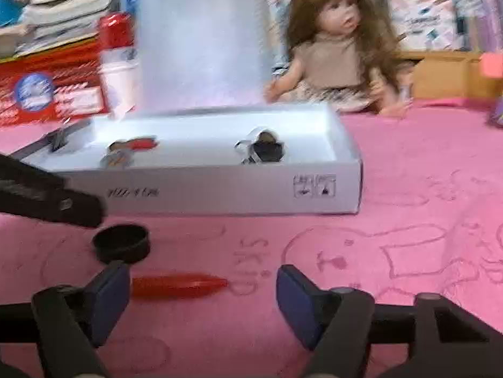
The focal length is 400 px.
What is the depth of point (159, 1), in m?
0.651
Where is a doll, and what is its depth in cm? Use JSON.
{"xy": [341, 40], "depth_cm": 55.1}
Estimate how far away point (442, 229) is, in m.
0.217
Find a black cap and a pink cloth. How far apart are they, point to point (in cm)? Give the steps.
Black cap: pixel (120, 242), depth ≈ 22.4 cm
Pink cloth: pixel (484, 217), depth ≈ 22.2 cm
Gap across the image ≈ 23.7 cm
Depth gap = 22.4 - 22.2 = 0.2 cm
Straight-line distance = √(gap across the image² + depth gap²) = √(23.7² + 0.2²) = 23.7 cm
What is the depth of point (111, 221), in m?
0.275
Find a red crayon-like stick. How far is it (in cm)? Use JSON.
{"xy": [183, 285], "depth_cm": 18.5}
